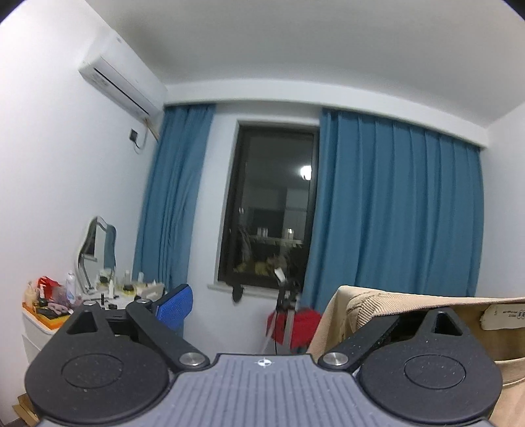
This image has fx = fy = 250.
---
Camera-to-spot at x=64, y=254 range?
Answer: about 1.13 metres
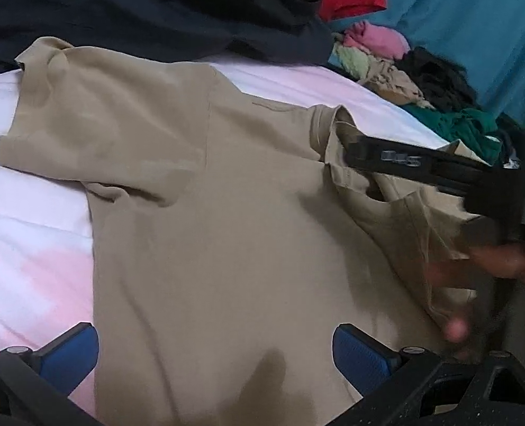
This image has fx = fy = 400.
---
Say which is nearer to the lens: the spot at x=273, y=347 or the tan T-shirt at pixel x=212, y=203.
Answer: the spot at x=273, y=347
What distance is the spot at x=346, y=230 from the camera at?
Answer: about 0.30 metres
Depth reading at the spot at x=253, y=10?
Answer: about 0.41 metres
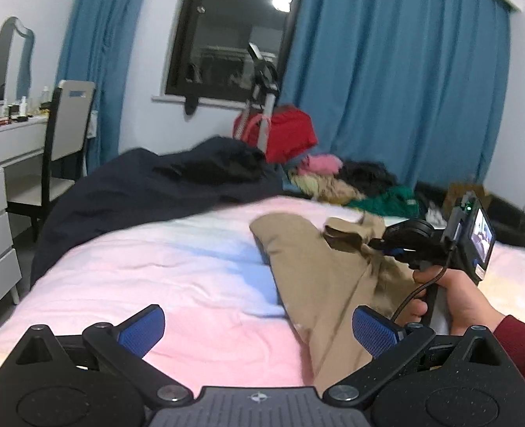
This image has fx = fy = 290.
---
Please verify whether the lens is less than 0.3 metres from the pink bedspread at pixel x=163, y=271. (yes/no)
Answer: no
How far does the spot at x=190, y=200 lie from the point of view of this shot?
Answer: about 0.54 metres
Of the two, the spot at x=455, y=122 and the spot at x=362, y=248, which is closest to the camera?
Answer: the spot at x=362, y=248
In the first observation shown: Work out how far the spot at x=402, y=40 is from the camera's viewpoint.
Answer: about 1.06 metres
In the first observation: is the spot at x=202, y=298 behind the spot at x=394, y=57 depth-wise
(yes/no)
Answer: yes
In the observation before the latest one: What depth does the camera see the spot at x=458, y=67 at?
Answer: about 1.42 metres
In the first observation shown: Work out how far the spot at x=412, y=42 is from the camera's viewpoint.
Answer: about 1.04 metres
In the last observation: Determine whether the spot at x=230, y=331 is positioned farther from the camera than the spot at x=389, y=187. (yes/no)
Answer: no
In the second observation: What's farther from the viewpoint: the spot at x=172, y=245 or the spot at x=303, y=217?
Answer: the spot at x=303, y=217
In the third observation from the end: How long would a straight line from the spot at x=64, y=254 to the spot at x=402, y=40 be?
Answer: about 2.54 metres
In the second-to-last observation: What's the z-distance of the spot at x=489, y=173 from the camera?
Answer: about 0.19 metres
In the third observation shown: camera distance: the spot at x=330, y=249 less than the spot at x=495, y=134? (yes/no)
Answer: yes
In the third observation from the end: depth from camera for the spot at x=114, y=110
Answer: about 1.43 metres
